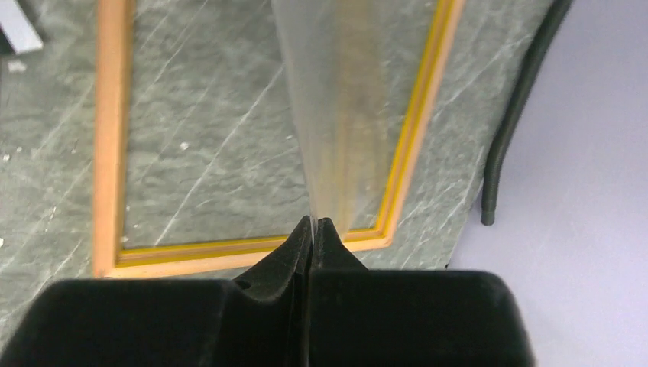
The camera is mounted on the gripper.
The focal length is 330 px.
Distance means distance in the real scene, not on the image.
Work out how far the point at (x=634, y=87) is from the point at (x=490, y=330). Use a full sentence.
The direct distance between the point at (x=634, y=87) and the point at (x=490, y=330) works out to 618 mm.
Out of the point at (x=88, y=144) and the point at (x=389, y=210), which is closer in? Use a full sentence.
Comparing the point at (x=88, y=144) and the point at (x=389, y=210), the smaller distance from the camera belongs to the point at (x=88, y=144).
Which is nearer in depth, the point at (x=634, y=87) or the point at (x=526, y=195)? Use a full sentence.
Of the point at (x=526, y=195) and the point at (x=634, y=87), the one nearer the lens is the point at (x=634, y=87).
Determine whether the point at (x=578, y=66) is positioned farther from the camera than the point at (x=490, y=330). True or false?
True.
